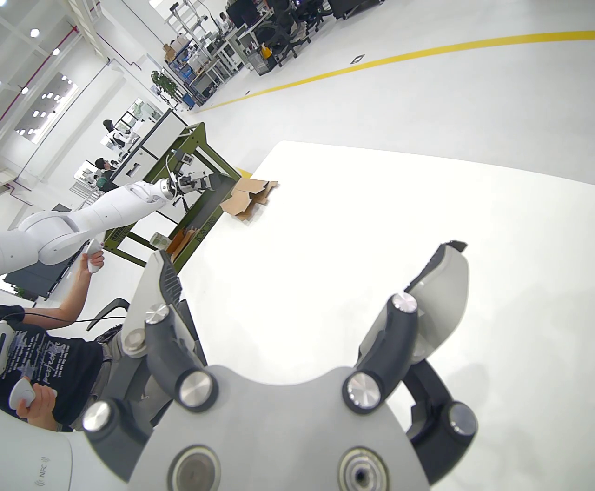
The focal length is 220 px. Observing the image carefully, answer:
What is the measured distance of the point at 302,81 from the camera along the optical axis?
8.021 ft

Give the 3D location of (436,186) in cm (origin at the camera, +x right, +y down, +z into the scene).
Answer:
(24.3, -7.8, 36.2)

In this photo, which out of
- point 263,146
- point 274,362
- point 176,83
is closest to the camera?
point 274,362

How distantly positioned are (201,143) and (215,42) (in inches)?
165.00

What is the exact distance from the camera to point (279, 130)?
214.5cm

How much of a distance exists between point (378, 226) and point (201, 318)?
0.48 m

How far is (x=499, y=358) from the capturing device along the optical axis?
0.711 feet

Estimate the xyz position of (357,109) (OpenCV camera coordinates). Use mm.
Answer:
(497, -918, 1627)

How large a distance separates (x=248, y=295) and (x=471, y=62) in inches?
72.57

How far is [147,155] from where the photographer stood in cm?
139.0

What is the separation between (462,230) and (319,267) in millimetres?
238

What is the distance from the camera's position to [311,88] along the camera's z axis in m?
2.23

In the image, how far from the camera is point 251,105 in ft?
9.78

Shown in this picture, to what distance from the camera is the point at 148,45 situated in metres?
3.61

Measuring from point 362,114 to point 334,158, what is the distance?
1.27 m

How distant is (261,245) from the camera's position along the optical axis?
1.854 ft

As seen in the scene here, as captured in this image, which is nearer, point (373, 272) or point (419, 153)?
point (373, 272)

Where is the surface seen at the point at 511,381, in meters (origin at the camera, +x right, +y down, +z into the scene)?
(0.228, 0.153, 0.201)

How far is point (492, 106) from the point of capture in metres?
1.04

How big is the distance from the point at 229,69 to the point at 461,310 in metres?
5.26

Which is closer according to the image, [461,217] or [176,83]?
[461,217]

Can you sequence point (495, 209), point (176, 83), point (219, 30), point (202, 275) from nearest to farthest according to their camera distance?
point (495, 209), point (202, 275), point (219, 30), point (176, 83)

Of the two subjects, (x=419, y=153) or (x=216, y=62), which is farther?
(x=216, y=62)
